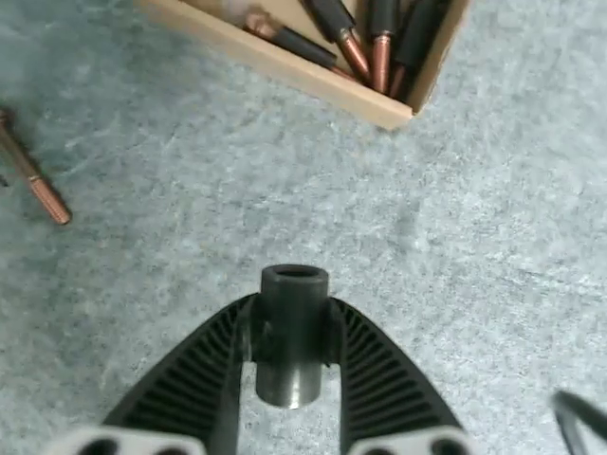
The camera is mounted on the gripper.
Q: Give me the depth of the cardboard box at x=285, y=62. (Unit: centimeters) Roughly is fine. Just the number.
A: 19
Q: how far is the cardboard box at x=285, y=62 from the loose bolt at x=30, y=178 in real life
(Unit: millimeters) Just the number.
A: 158
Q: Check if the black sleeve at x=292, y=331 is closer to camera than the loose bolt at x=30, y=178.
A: Yes.
